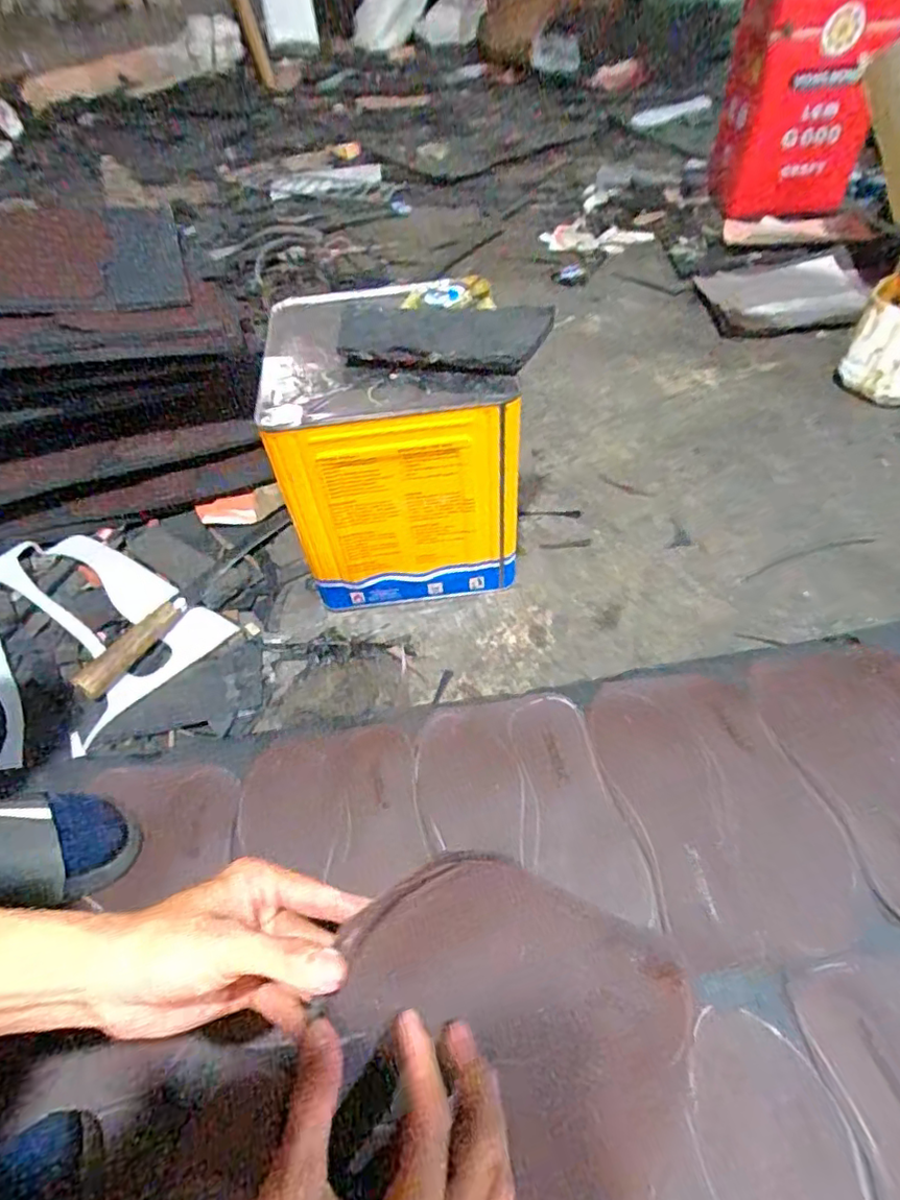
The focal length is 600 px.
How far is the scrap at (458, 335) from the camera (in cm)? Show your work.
Opposite edges: (337, 336), (547, 338)
True size ≈ 19.6 cm
Size in pixels = √((547 − 337)² + (338 − 336)²) = 210 px
Depth = focal length × true size / size in pixels = 600 × 19.6 / 210 = 56.0 cm
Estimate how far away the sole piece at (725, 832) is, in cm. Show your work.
Opposite edges: (669, 677), (789, 956)
True size ≈ 26.9 cm
Size in pixels = √((789 − 669)² + (956 − 677)²) = 304 px
Depth = focal length × true size / size in pixels = 600 × 26.9 / 304 = 53.1 cm
